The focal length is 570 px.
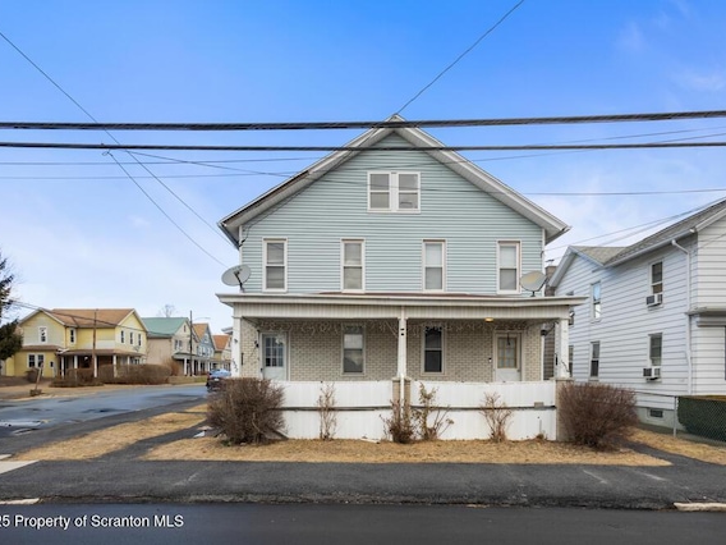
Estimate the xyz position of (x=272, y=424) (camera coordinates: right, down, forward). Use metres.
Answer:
(-2.00, 3.36, 12.61)

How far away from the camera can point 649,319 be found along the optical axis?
61.8 ft

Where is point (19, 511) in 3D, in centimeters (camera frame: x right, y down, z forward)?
(-456, 317, 760)

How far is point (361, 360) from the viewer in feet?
55.3

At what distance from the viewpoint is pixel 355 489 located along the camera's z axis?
27.9 feet

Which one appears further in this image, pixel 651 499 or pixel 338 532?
pixel 651 499

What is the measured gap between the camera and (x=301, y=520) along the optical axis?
7102 mm

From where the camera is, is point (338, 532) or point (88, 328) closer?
point (338, 532)

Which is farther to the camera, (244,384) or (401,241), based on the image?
(401,241)

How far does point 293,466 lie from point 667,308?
13.4 meters

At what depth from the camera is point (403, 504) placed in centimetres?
797

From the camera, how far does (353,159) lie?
17.6m

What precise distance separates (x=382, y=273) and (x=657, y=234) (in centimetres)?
1062

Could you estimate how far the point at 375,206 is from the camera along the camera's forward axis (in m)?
17.6

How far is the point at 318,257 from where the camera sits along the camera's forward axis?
17.2 metres

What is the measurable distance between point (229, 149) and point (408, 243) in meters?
8.66

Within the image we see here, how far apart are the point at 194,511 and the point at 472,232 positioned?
12195mm

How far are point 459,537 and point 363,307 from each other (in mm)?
7931

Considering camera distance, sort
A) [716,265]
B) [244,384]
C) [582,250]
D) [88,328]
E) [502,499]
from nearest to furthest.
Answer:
[502,499]
[244,384]
[716,265]
[582,250]
[88,328]

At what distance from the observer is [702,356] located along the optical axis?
1601 cm

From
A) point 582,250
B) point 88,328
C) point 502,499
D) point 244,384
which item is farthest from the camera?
point 88,328

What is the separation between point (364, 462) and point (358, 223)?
850cm

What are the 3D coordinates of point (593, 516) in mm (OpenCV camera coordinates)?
(3059, 3226, 7475)
